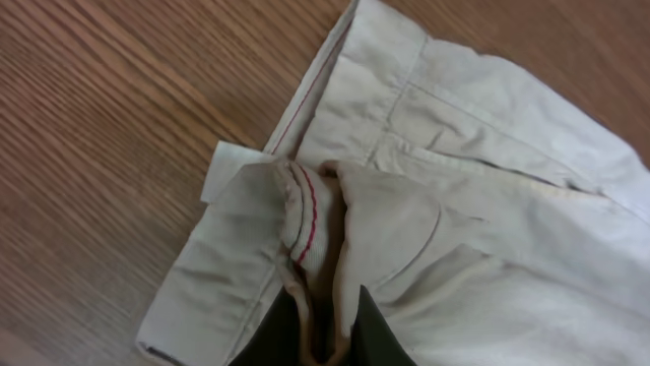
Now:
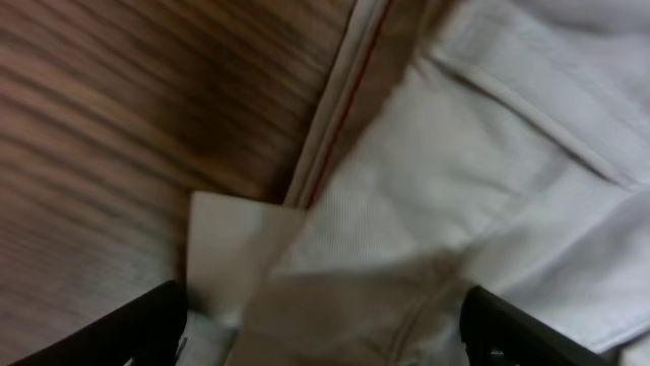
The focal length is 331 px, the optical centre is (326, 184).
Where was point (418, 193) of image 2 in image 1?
[324, 153]
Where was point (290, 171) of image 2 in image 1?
[266, 134]
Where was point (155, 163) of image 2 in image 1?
[203, 118]
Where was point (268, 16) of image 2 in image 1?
[268, 67]
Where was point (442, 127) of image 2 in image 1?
[338, 125]
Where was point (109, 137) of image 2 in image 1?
[185, 102]
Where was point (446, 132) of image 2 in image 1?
[339, 127]
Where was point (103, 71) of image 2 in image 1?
[192, 75]
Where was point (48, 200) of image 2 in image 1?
[146, 126]
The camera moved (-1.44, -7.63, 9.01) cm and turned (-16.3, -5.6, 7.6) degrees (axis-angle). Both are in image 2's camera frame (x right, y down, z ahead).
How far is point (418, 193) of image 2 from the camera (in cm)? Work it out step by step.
Match in image 1: (324, 153)
Lens distortion: small
Without the rotation = (324, 153) rotated by (16.3, 5.6, -7.6) degrees = (347, 51)
Disparity in y = 51 - 193 = -142 px
Pixels from centre = 51 - 184 = -133 px
Depth = (focal length * move down - pixels from centre * move ahead) / disparity = (331 * (-7.63) - (-133) * 9.01) / (-142) = (-2525.53 - (-1198.33)) / (-142) = -1327.2 / (-142) = 9.3 cm
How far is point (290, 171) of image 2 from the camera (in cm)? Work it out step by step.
Match in image 1: (266, 134)
Lens distortion: small
Without the rotation = (266, 134) rotated by (16.3, 5.6, -7.6) degrees = (282, 39)
Disparity in y = 39 - 171 = -132 px
Pixels from centre = 39 - 184 = -145 px
Depth = (focal length * move down - pixels from centre * move ahead) / disparity = (331 * (-7.63) - (-145) * 9.01) / (-132) = (-2525.53 - (-1306.45)) / (-132) = -1219.08 / (-132) = 9.2 cm
